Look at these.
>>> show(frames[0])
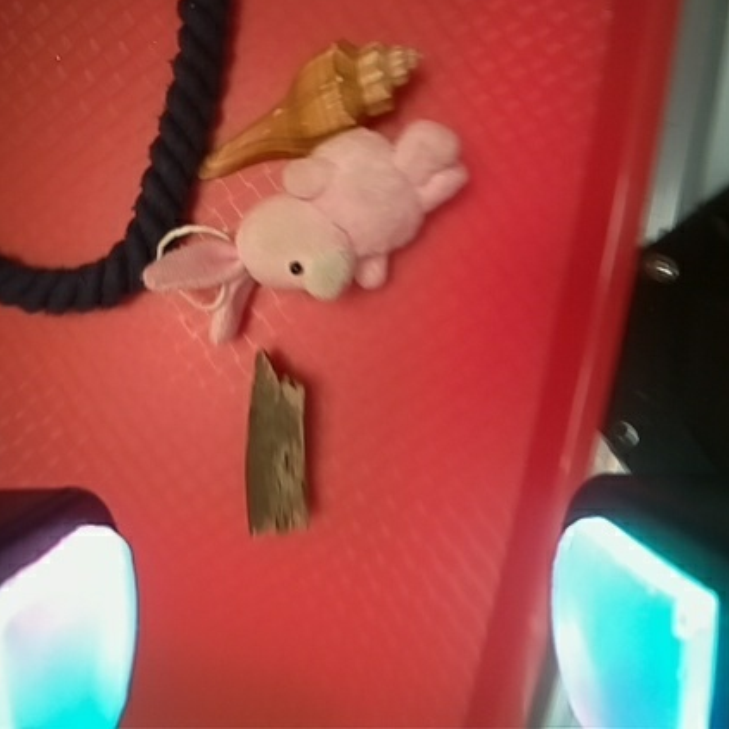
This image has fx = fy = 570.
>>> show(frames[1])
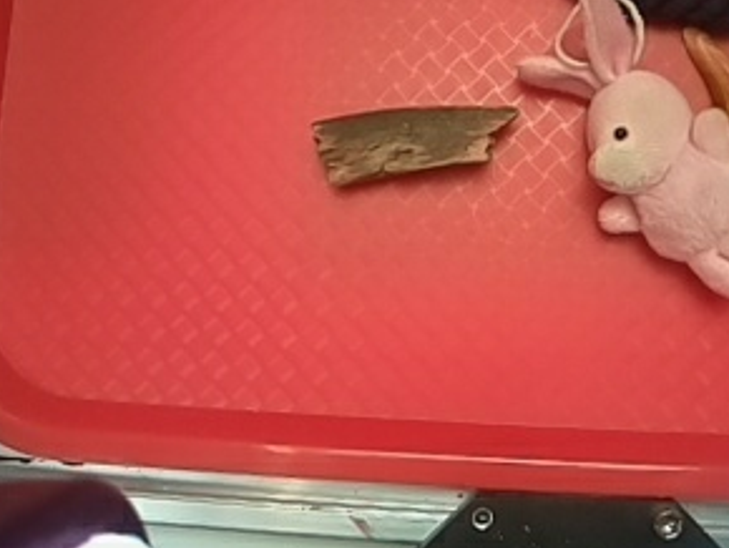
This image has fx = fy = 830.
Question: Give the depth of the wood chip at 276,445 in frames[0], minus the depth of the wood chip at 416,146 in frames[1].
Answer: -70 mm

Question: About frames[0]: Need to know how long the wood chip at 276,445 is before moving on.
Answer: 63 mm

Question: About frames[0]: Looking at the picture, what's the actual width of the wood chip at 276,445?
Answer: 22 mm

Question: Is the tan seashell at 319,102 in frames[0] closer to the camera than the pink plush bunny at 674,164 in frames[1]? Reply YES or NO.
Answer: YES

